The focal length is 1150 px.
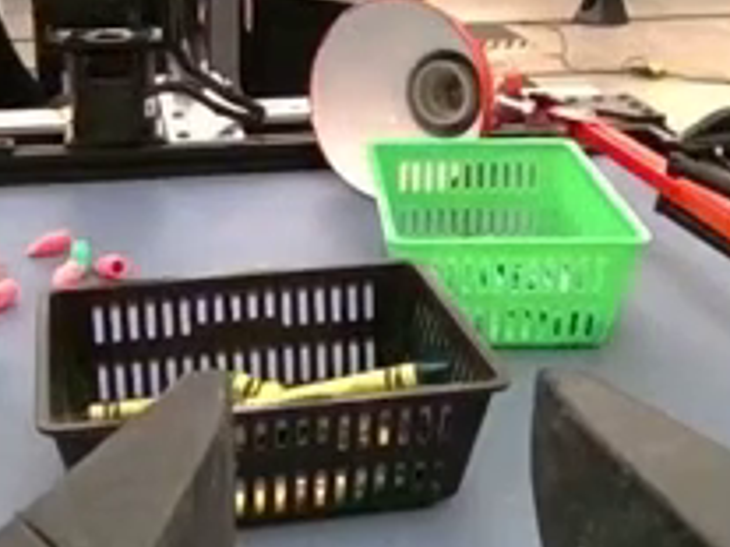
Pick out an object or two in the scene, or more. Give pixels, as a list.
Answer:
- black mesh basket (276, 457)

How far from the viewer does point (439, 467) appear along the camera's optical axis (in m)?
0.404

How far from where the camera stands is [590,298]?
0.515m

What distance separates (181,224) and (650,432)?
595mm

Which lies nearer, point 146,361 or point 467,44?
point 146,361

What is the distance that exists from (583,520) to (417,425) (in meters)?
0.300

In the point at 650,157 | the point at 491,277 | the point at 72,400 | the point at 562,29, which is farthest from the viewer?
the point at 562,29

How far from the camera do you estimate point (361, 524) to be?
1.313 feet

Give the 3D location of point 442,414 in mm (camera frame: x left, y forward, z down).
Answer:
(-25, 391, 47)

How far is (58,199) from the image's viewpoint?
0.705 metres

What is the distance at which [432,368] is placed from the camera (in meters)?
0.441

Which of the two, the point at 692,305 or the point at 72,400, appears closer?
the point at 72,400

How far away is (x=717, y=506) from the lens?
0.078 m

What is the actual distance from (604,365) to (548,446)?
42.7 cm

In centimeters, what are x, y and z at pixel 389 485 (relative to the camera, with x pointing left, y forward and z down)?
(-0.8, 40.2, 7.3)

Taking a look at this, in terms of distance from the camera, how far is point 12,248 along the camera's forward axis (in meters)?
0.627

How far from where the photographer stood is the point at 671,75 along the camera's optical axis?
383.6 centimetres

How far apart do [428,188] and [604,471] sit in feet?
1.812
